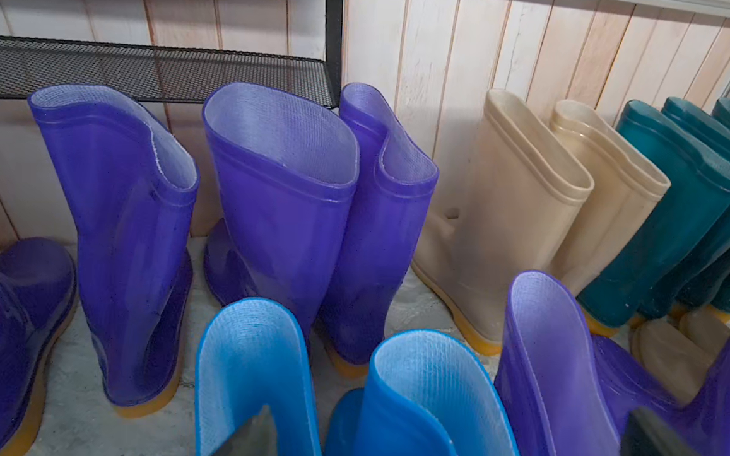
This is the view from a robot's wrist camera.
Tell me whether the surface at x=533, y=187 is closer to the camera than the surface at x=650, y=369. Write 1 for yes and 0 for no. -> 1
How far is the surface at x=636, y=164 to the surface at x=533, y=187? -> 0.106 m
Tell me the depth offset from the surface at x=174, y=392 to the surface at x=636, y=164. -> -0.128 m
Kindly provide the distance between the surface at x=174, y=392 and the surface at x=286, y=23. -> 0.384 m
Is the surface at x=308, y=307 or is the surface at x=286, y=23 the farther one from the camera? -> The surface at x=286, y=23
